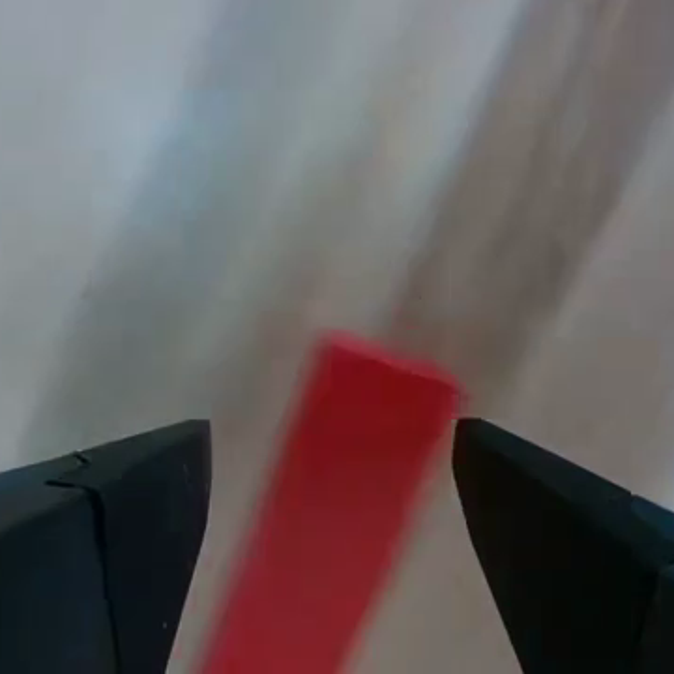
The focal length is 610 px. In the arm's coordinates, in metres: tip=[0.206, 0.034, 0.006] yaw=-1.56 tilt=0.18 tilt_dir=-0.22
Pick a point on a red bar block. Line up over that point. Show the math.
Red bar block: at (377, 410)
Going straight down, the gripper lands at: (321, 417)
Offset right in the picture ≈ 0.012 m
Offset up in the picture ≈ 0.001 m
Picture right, in the arm's axes = (cos(yaw), sin(yaw)) = (cos(-1.56), sin(-1.56)) = (0.011, -1.000)
Picture up, in the arm's axes = (-sin(yaw), cos(yaw)) = (1.000, 0.011)
Move = offset right · picture right + offset up · picture up = 0.012 · (0.011, -1.000) + 0.001 · (1.000, 0.011) = (0.001, -0.012) m
Target = tip + move = (0.206, 0.034) + (0.001, -0.012) = (0.207, 0.022) m
Distance to move = √(0.001² + (-0.012)²) = 0.012 m
Already lined up (within 0.02 m)? 0.012 < 0.02, so yes
